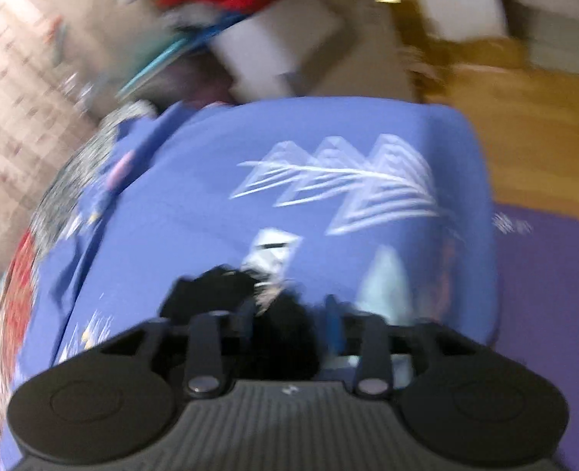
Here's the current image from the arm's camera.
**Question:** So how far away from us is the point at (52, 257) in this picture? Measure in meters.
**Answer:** 0.537

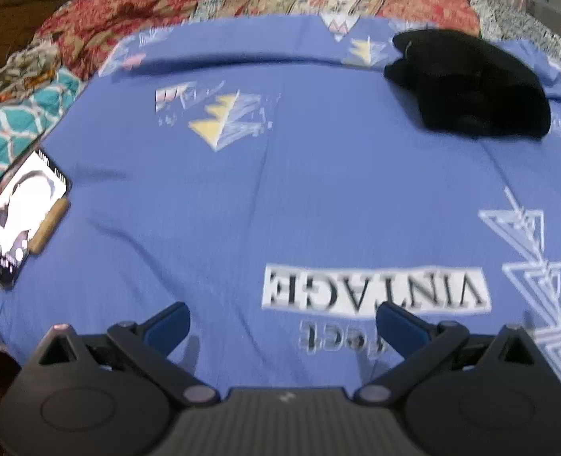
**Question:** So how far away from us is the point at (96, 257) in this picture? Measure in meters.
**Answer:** 0.231

